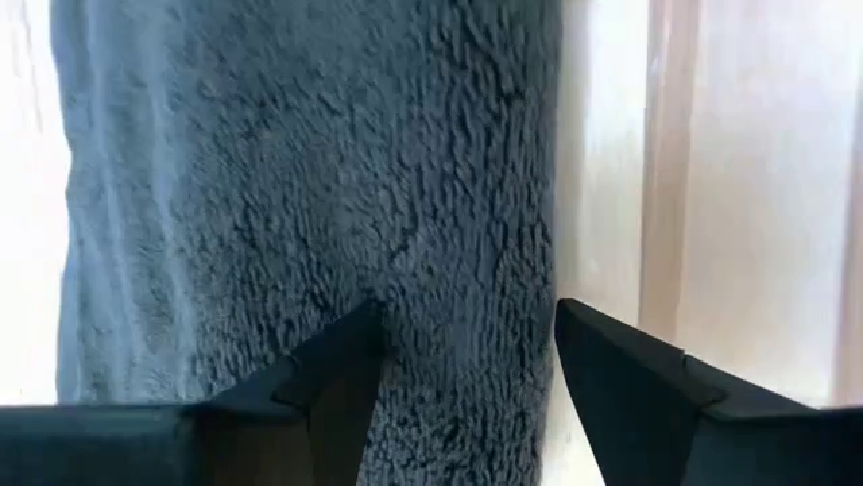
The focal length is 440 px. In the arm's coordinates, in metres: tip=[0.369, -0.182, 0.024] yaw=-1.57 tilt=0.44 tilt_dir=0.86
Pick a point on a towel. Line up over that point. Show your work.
Towel: pixel (310, 137)
Where the gripper would land: (482, 318)
Error right in the image ≈ -0.045 m
Error up in the image ≈ 0.049 m
Image right, in the arm's axes = (cos(yaw), sin(yaw)) = (cos(-1.57), sin(-1.57)) = (0.001, -1.000)
Image up, in the arm's axes = (-sin(yaw), cos(yaw)) = (1.000, 0.001)
Move = error right * image right + error up * image up = -0.045 * (0.001, -1.000) + 0.049 * (1.000, 0.001) = (0.049, 0.045) m
Goal = tip + move = (0.369, -0.182) + (0.049, 0.045) = (0.418, -0.137) m
Length of the move = sqrt(0.049^2 + 0.045^2) = 0.067 m
Already lined up (within 0.02 m)? 0.067 >= 0.02, so no
